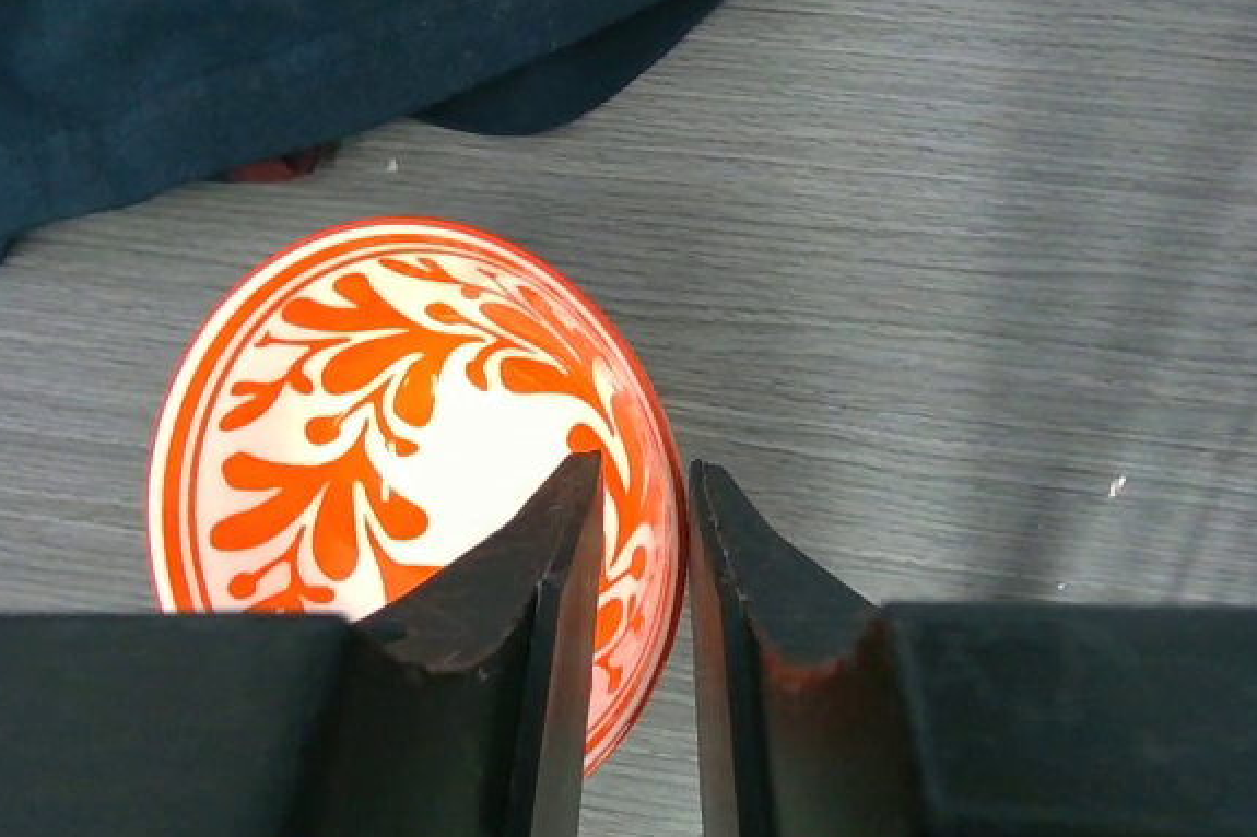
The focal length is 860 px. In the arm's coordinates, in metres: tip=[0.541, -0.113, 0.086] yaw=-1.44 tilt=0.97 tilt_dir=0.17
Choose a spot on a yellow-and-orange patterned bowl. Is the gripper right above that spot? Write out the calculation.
Yellow-and-orange patterned bowl: pixel (398, 374)
Going straight down, the gripper lands at: (661, 467)
Gap right in the picture ≈ -0.046 m
Gap up in the picture ≈ 0.018 m
Picture right, in the arm's axes = (cos(yaw), sin(yaw)) = (cos(-1.44), sin(-1.44)) = (0.130, -0.991)
Picture up, in the arm's axes = (-sin(yaw), cos(yaw)) = (0.991, 0.130)
Move = gap right × picture right + gap up × picture up = -0.046 × (0.130, -0.991) + 0.018 × (0.991, 0.130) = (0.012, 0.048) m
Goal = tip + move = (0.541, -0.113) + (0.012, 0.048) = (0.553, -0.065) m
Distance to move = √(0.012² + 0.048²) = 0.049 m
Lined up (within 0.02 m)? 0.049 ≥ 0.02, so no
